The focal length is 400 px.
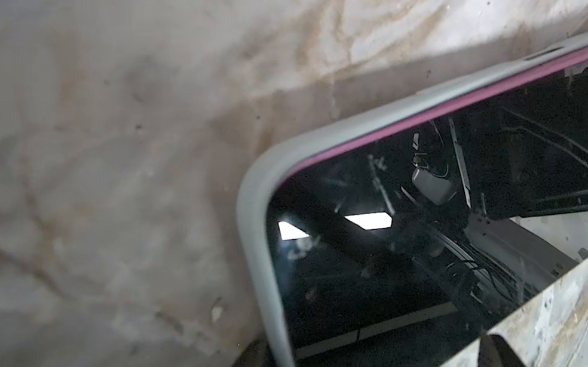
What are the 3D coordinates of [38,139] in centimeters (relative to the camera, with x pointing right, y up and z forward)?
(-4.0, 0.7, 7.4)

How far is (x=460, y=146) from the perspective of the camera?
0.306ft

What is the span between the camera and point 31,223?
78 mm

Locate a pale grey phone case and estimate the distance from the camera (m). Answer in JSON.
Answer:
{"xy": [254, 229], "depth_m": 0.080}

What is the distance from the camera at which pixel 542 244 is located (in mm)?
117

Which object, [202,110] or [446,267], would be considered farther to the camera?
[446,267]

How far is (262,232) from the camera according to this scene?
0.081 m

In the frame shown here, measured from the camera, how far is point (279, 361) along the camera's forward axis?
9.3cm

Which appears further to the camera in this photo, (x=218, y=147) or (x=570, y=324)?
(x=570, y=324)

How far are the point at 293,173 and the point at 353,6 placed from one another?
3.9 centimetres

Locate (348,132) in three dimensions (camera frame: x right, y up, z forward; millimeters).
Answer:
(12, 10, 85)

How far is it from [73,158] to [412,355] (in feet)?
0.286

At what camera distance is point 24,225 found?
0.078 m

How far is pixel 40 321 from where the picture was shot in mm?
83

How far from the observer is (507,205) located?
10.6cm

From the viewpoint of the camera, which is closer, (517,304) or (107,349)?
(107,349)

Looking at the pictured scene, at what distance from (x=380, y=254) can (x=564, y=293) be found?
0.409ft

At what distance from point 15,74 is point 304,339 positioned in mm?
68
